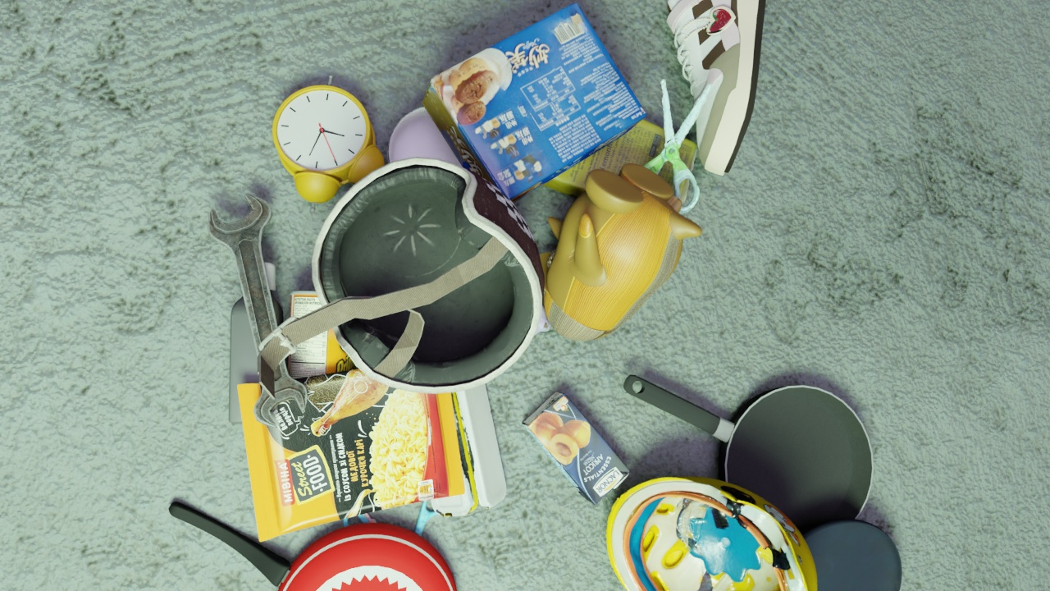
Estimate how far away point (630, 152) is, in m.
0.921
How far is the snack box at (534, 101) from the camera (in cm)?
85.6
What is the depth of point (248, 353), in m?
0.811
